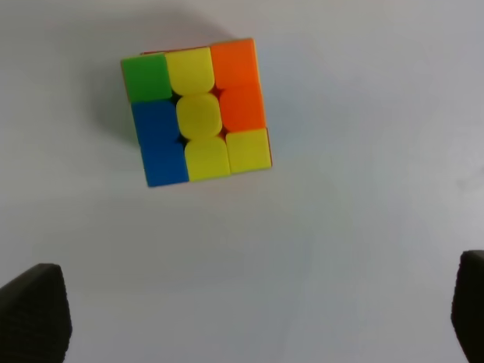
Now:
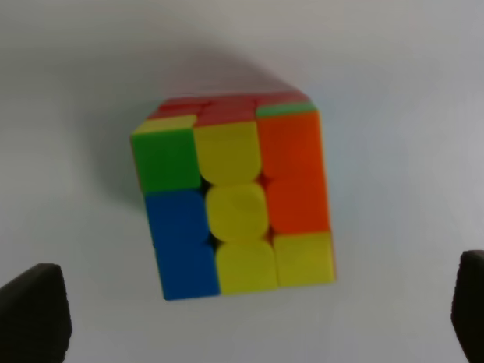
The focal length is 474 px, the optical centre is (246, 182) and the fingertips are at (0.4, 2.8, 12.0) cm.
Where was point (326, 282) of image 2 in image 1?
[265, 168]
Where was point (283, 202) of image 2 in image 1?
[231, 108]
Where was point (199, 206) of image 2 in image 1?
[171, 112]
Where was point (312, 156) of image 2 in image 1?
[249, 72]
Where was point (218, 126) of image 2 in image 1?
[183, 52]
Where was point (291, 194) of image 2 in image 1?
[237, 101]
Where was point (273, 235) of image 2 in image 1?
[226, 133]
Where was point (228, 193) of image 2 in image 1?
[192, 101]
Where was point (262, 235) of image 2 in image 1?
[217, 133]
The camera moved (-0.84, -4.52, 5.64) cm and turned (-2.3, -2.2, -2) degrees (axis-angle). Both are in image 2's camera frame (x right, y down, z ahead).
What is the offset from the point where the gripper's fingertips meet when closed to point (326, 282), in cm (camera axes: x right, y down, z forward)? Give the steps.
Same point in image 1: (265, 168)
Lens distortion: small
Corrected for the turn = (265, 168) rotated by (2.3, 2.2, 2) degrees = (284, 150)
Shift in y = 150 - 282 = -132 px
Pixels from centre = 150 - 182 = -32 px
Depth = (focal length * move down - pixels from centre * move ahead) / shift = (474 * (-4.52) - (-32) * 5.64) / (-132) = (-2142.48 - (-180.48)) / (-132) = -1962 / (-132) = 14.9 cm
Right of the camera = (x - centre x) * depth / focal length = (326 - 246) * 14.9 / 474 = 2.5 cm
Down from the camera = (y - centre y) * depth / focal length = (282 - 182) * 14.9 / 474 = 3.1 cm
From the fingertips = (right, down, depth) - fingertips = (2.5, 3.1, 14.9) - (0.4, 2.8, 12.0) = (2.1, 0.3, 2.9) cm
Between the fingers? no
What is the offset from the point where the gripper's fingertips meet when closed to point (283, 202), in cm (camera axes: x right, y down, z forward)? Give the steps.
Same point in image 1: (231, 108)
Lens distortion: small
Corrected for the turn = (231, 108) rotated by (2.3, 2.2, 2) degrees = (252, 88)
Shift in y = 88 - 202 = -114 px
Pixels from centre = 88 - 182 = -94 px
Depth = (focal length * move down - pixels from centre * move ahead) / shift = (474 * (-4.52) - (-94) * 5.64) / (-114) = (-2142.48 - (-530.16)) / (-114) = -1612.32 / (-114) = 14.1 cm
Right of the camera = (x - centre x) * depth / focal length = (283 - 246) * 14.1 / 474 = 1.1 cm
Down from the camera = (y - centre y) * depth / focal length = (202 - 182) * 14.1 / 474 = 0.6 cm
From the fingertips = (right, down, depth) - fingertips = (1.1, 0.6, 14.1) - (0.4, 2.8, 12.0) = (0.7, -2.2, 2.1) cm
Between the fingers? no
